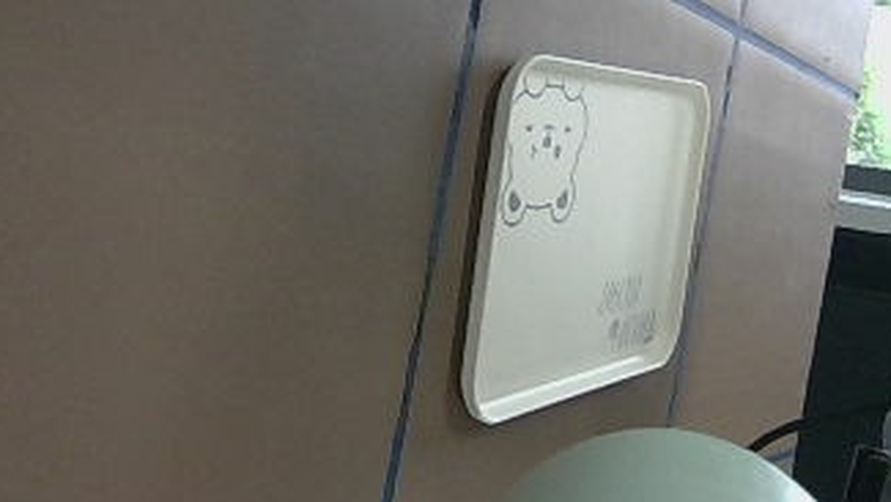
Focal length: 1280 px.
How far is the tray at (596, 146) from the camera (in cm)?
85.8
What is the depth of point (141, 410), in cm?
51.9
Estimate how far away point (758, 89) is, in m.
1.120
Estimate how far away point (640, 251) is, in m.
0.943
